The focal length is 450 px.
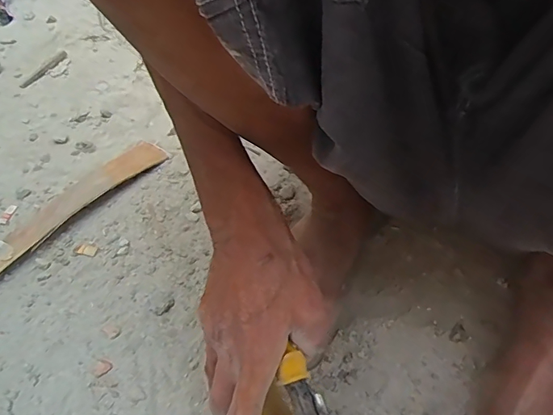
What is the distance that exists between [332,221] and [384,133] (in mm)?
171

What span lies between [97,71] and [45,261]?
41.3cm

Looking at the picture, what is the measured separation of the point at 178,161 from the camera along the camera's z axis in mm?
609

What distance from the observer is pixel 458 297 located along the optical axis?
0.46m

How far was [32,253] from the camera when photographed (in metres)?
0.51

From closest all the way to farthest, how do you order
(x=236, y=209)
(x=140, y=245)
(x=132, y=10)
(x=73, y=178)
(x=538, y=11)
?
(x=132, y=10) < (x=538, y=11) < (x=236, y=209) < (x=140, y=245) < (x=73, y=178)

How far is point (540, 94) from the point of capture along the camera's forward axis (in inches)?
9.42

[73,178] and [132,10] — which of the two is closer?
[132,10]

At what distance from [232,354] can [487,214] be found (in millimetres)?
220

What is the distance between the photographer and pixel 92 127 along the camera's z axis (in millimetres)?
673

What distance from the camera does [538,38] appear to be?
238 millimetres

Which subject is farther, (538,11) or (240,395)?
(240,395)

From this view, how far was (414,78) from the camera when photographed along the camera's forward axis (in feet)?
0.84

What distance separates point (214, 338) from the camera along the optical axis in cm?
30.2

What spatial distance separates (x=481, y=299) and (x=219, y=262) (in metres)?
0.28

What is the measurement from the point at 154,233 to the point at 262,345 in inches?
11.11

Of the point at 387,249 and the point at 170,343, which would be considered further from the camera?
the point at 387,249

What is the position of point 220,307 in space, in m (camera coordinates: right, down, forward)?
(-0.038, 0.068, 0.304)

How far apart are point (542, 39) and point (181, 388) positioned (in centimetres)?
37.3

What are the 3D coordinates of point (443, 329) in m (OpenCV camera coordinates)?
(0.158, 0.115, 0.434)

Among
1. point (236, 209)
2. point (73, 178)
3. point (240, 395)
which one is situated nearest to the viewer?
point (240, 395)

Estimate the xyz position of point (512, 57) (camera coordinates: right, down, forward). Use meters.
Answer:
(0.128, -0.082, 0.251)

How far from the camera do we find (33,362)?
16.72 inches
